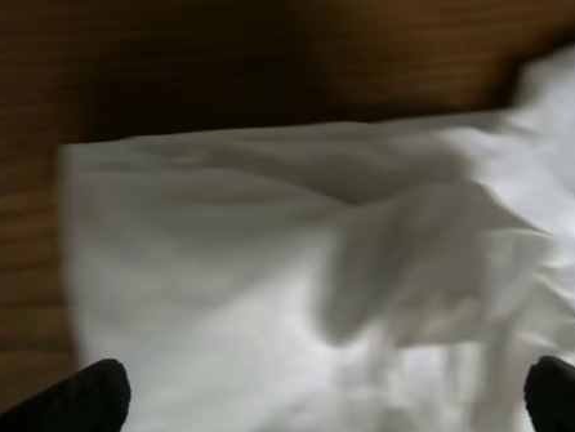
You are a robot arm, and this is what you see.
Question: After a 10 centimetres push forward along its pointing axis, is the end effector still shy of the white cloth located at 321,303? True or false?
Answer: false

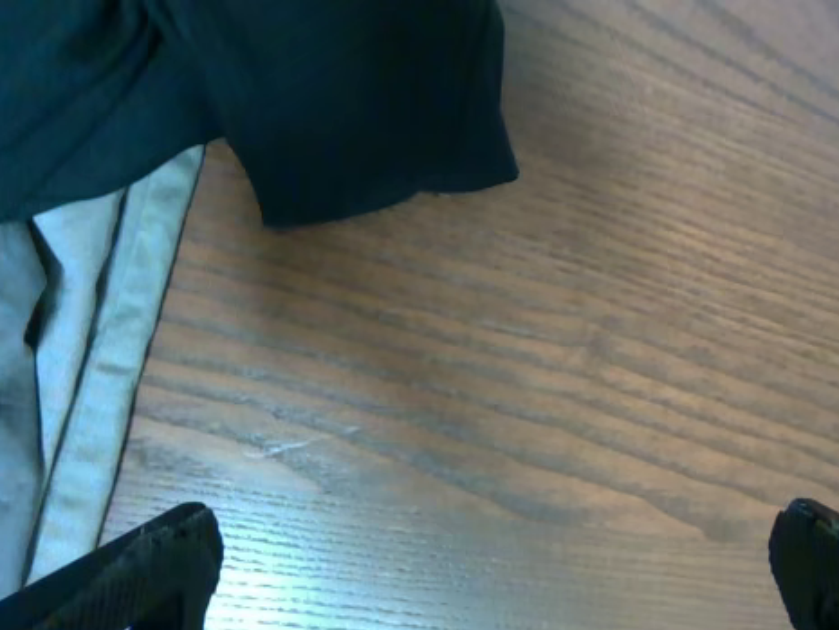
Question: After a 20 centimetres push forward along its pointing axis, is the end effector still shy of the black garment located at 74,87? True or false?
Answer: false

